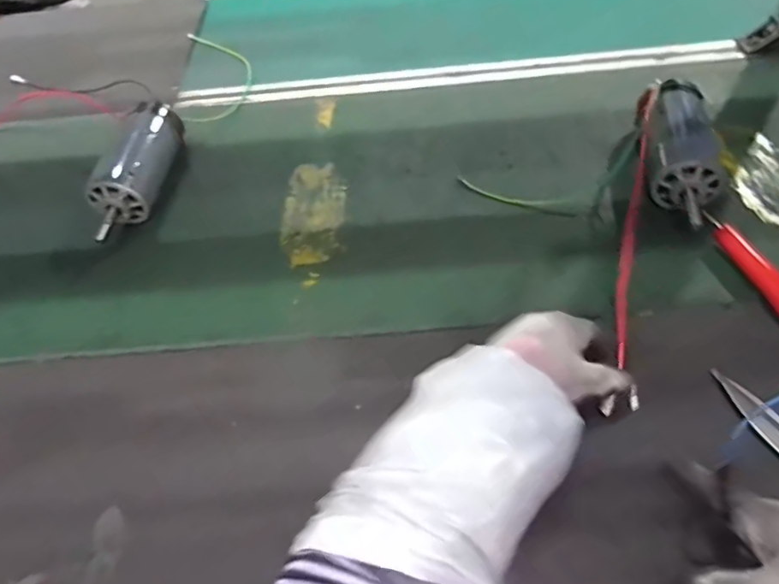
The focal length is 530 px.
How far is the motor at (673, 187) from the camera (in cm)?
55.7
